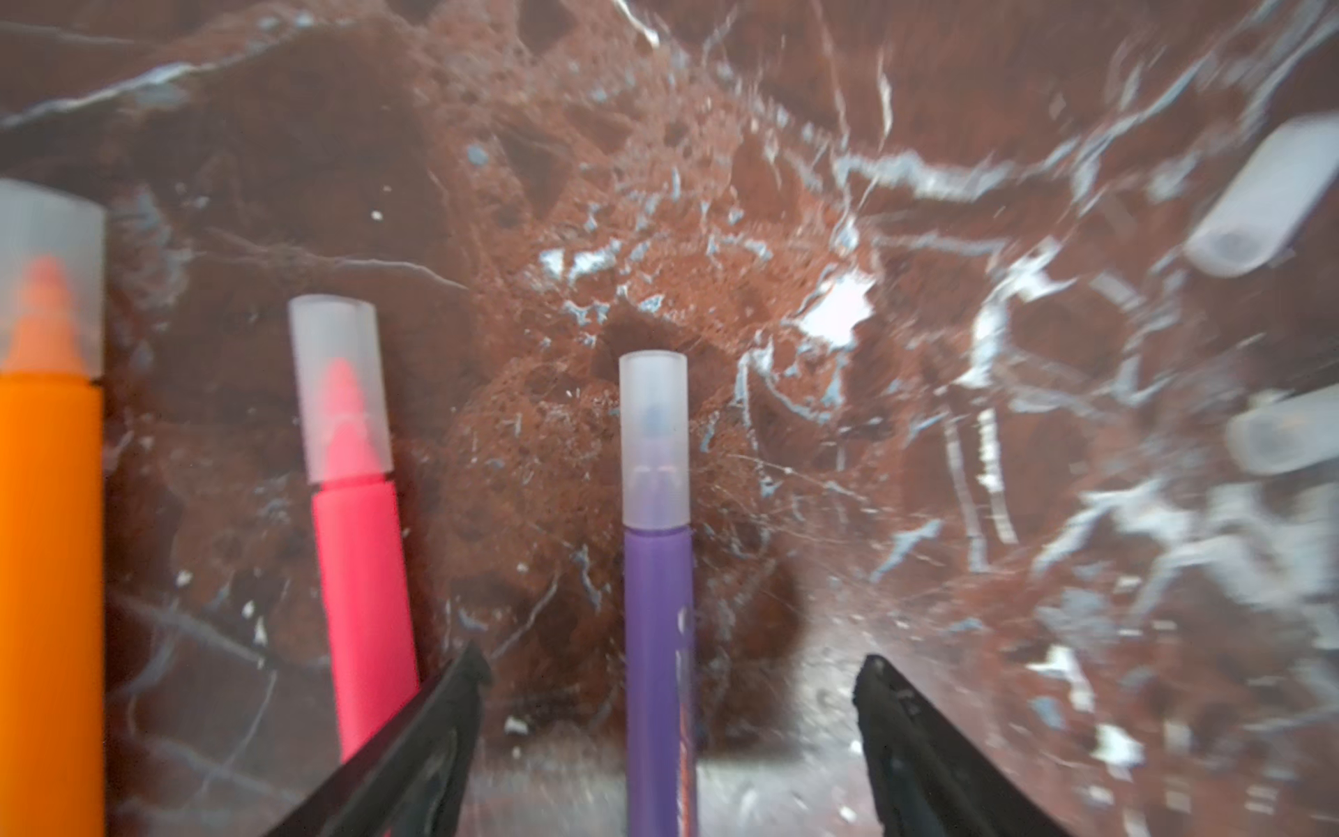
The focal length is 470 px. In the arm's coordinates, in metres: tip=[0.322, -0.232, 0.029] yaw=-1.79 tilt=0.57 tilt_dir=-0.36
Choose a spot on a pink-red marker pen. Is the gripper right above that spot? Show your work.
Pink-red marker pen: at (337, 353)
Going straight down, the gripper lands at: (666, 675)
Gap right in the picture: about -0.068 m
Gap up in the picture: about 0.064 m
Picture right, in the arm's axes = (cos(yaw), sin(yaw)) = (cos(-1.79), sin(-1.79)) = (-0.217, -0.976)
Picture up, in the arm's axes = (-sin(yaw), cos(yaw)) = (0.976, -0.217)
Move = gap right * picture right + gap up * picture up = -0.068 * (-0.217, -0.976) + 0.064 * (0.976, -0.217) = (0.077, 0.052) m
Goal = tip + move = (0.322, -0.232) + (0.077, 0.052) = (0.399, -0.180) m
Length of the move = sqrt(0.077^2 + 0.052^2) = 0.093 m
Lined up (within 0.02 m)? 0.093 >= 0.02, so no
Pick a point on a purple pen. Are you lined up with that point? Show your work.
Purple pen: at (653, 373)
Going straight down, the gripper lands at: (666, 675)
Gap right in the picture: about -0.002 m
Gap up in the picture: about 0.060 m
Picture right, in the arm's axes = (cos(yaw), sin(yaw)) = (cos(-1.79), sin(-1.79)) = (-0.217, -0.976)
Picture up, in the arm's axes = (-sin(yaw), cos(yaw)) = (0.976, -0.217)
Move = gap right * picture right + gap up * picture up = -0.002 * (-0.217, -0.976) + 0.060 * (0.976, -0.217) = (0.059, -0.011) m
Goal = tip + move = (0.322, -0.232) + (0.059, -0.011) = (0.381, -0.243) m
Length of the move = sqrt(0.059^2 + (-0.011)^2) = 0.060 m
Lined up (within 0.02 m)? 0.060 >= 0.02, so no
